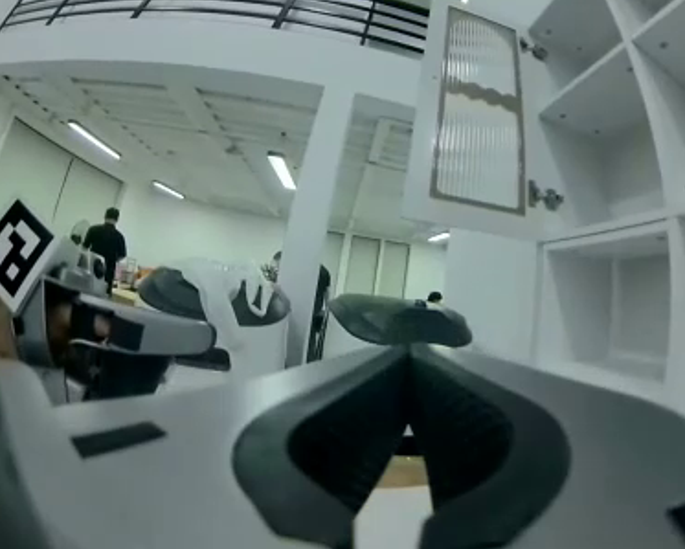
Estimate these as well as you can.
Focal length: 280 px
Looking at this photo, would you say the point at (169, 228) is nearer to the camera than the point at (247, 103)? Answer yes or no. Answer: no
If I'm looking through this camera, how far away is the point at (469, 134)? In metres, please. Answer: about 0.47 meters
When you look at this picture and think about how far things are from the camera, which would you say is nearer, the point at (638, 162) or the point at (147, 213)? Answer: the point at (638, 162)
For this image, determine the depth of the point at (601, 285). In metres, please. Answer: about 0.46 meters
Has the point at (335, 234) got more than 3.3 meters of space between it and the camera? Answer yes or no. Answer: yes
